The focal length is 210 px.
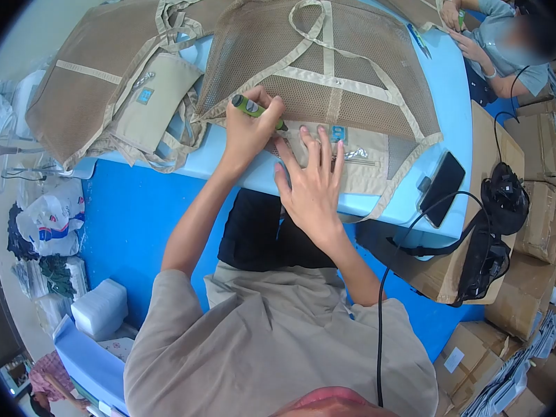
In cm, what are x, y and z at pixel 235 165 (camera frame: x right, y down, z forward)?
(-6.4, -6.5, 31.1)

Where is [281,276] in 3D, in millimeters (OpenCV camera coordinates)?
(9, 169, 511)

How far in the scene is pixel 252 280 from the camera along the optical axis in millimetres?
492

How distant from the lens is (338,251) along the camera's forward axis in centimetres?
34.0

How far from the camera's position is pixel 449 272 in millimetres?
409

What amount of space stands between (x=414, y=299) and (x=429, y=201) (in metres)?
1.242

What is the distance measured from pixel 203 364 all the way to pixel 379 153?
442mm

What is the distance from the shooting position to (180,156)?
0.356 metres

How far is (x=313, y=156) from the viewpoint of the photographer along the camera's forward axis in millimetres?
321

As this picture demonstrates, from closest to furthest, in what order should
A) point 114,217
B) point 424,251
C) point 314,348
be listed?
1. point 314,348
2. point 424,251
3. point 114,217

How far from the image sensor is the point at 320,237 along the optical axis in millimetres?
334

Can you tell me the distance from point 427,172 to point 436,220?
0.104 meters

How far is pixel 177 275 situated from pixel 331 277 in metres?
0.383

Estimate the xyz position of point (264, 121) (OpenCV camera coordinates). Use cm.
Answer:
(-2.0, -12.3, 28.4)

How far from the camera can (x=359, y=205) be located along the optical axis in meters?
0.367

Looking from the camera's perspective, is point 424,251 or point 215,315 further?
point 424,251

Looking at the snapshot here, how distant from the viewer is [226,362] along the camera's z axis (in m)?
0.227

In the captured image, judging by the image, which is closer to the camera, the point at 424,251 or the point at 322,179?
the point at 322,179

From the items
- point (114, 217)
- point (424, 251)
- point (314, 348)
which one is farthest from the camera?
point (114, 217)

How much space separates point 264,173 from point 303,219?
0.346 ft

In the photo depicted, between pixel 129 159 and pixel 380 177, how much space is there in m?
0.486

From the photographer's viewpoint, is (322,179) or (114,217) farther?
(114,217)

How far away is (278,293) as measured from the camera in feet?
1.562
